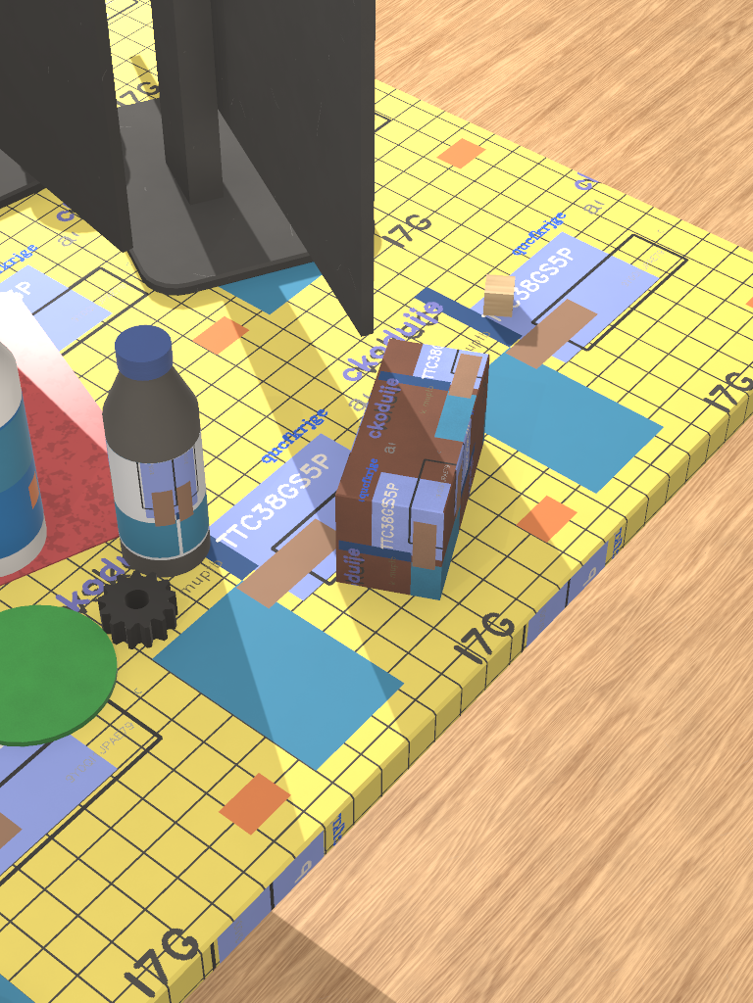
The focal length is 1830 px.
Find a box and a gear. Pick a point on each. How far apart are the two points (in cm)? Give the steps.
Box: pixel (411, 469), depth ≈ 102.5 cm
Gear: pixel (138, 609), depth ≈ 102.6 cm
Offset in the image plane ≈ 17.1 cm
Depth offset = 102.6 − 102.5 = 0.1 cm
Distance = √(offset in the image plane² + depth offset²) = √(17.1² + 0.1²) = 17.1 cm
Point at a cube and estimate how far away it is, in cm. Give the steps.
Position in the image: (499, 295)
Edge pixels: (497, 316), (500, 276)
Apparent size = √((500 − 497)² + (316 − 276)²) = 40 px
Physical size ≈ 2.7 cm
Depth = focal length × physical size ÷ apparent size = 1830 × 2.7 ÷ 40 = 123.5 cm
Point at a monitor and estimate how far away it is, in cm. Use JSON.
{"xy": [286, 129], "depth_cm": 111.6}
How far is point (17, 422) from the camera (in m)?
1.00
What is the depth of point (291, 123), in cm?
110.3
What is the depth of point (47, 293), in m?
1.24
